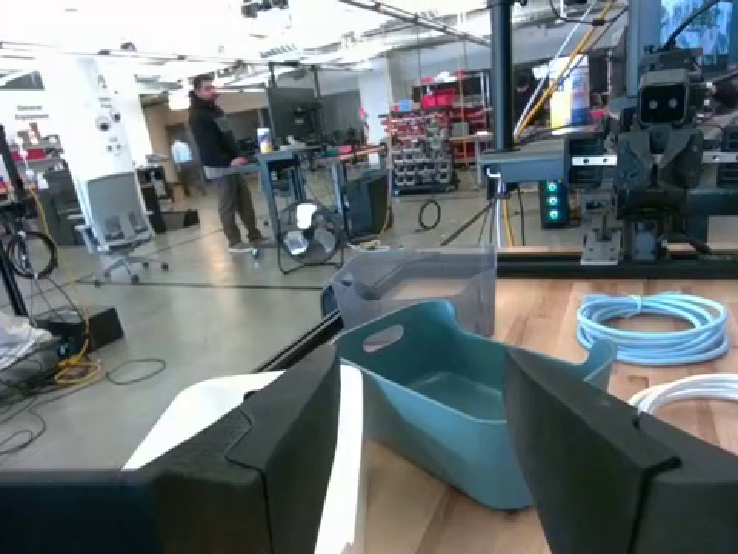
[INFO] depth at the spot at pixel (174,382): 2371 mm
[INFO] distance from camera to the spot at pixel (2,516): 36 mm
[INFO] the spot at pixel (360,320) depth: 604 mm
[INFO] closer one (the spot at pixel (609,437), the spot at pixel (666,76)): the spot at pixel (609,437)
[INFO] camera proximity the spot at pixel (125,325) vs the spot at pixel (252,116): the spot at pixel (125,325)
